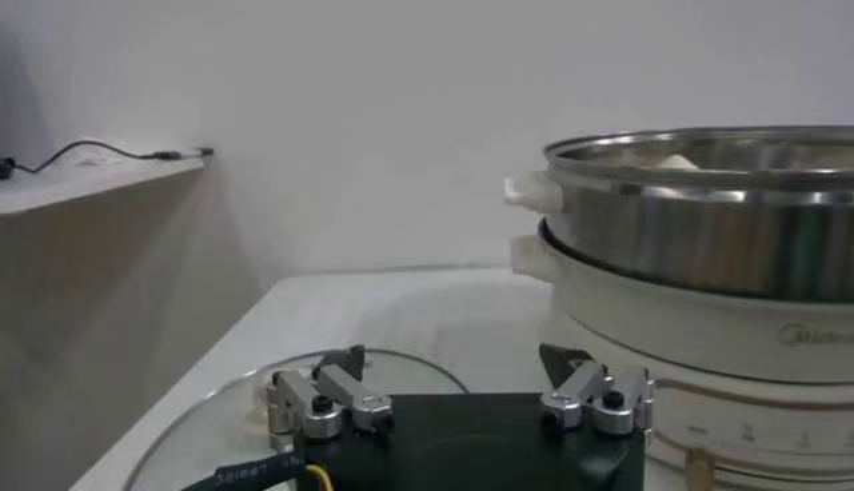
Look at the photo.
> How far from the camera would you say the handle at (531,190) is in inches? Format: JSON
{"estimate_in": 13.7}
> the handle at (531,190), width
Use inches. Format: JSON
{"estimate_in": 1.8}
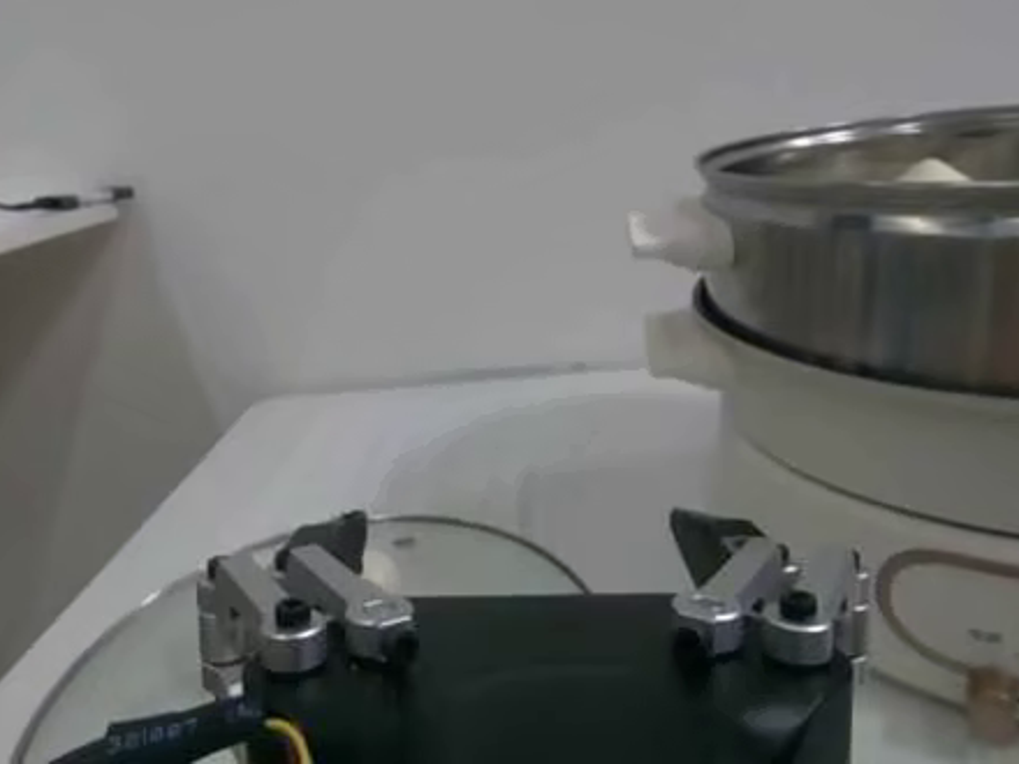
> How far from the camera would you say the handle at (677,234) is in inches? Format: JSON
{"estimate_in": 13.8}
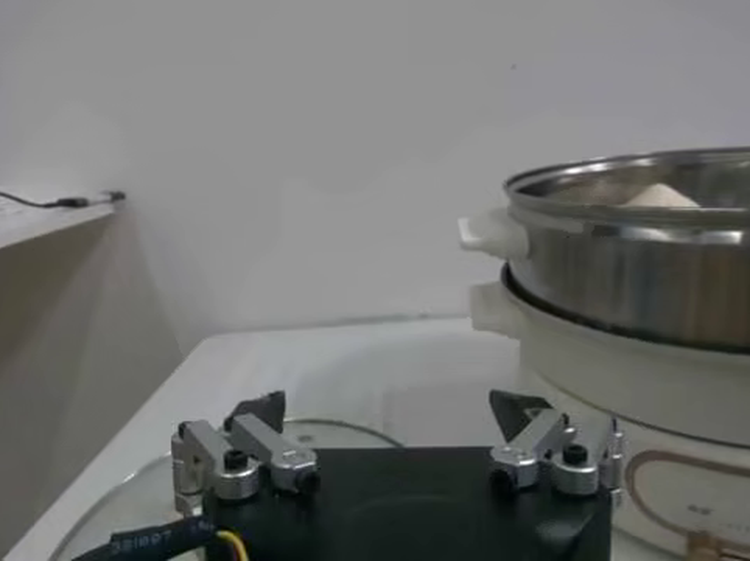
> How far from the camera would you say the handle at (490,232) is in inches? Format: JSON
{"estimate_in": 13.9}
